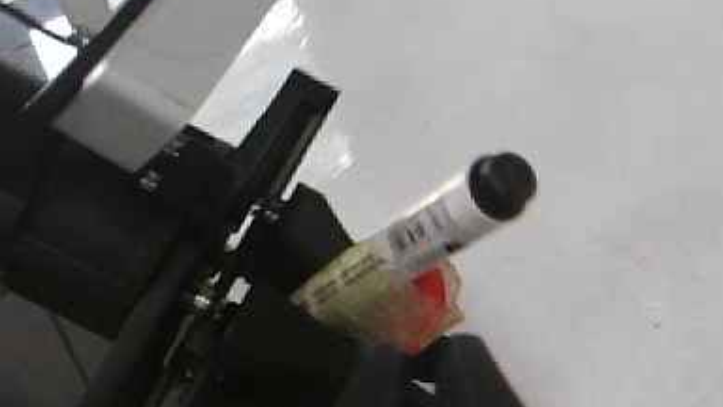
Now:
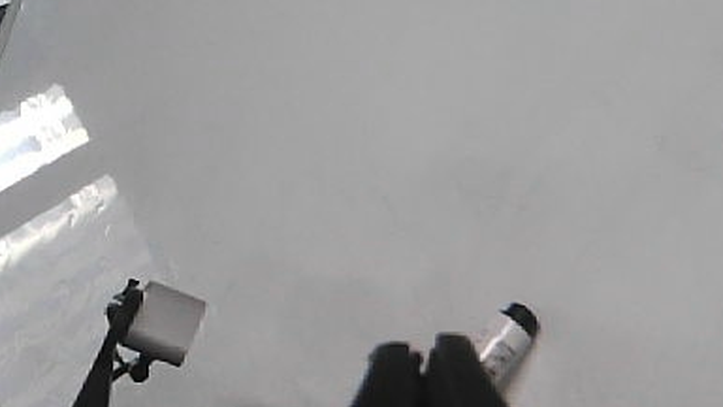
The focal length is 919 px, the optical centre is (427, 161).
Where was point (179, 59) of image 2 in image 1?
out of view
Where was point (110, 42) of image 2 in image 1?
out of view
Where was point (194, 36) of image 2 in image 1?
out of view
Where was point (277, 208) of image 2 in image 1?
[492, 30]
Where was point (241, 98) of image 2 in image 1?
out of view
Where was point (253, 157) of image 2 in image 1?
out of view
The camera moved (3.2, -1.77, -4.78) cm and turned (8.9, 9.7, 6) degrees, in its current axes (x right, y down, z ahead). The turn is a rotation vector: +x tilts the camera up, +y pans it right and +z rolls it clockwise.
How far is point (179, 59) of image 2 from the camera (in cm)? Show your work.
Match in image 1: out of view, so can't triangulate
Estimated depth ≈ 57.9 cm
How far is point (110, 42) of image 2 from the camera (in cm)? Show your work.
Match in image 1: out of view, so can't triangulate
Estimated depth ≈ 64.6 cm
